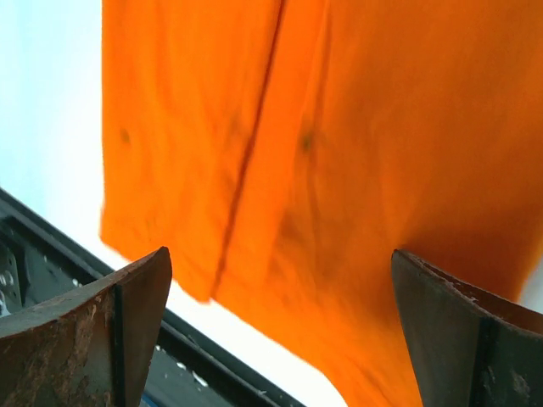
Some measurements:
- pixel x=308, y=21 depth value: 14.2 centimeters
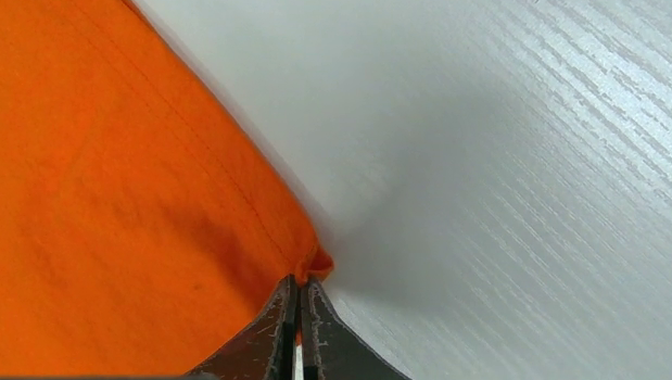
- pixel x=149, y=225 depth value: 16.4 centimeters
